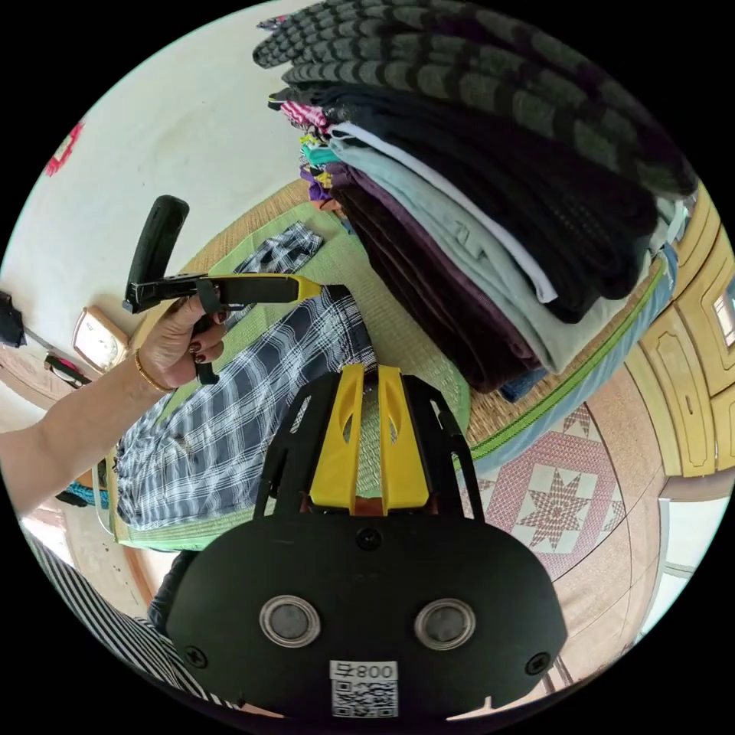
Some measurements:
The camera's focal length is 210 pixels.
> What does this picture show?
A person uses hand-held black and yellow grippers to handle a plaid garment on a green woven mat, beside a tall stack of folded clothes.
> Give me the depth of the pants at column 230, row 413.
9.7 in
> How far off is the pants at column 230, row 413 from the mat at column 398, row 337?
9.3 in
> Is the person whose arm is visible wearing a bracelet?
Yes, a gold-coloured one.
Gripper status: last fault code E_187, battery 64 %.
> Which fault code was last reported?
E_187
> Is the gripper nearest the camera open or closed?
It is slightly open, with a narrow gap between its jaws.
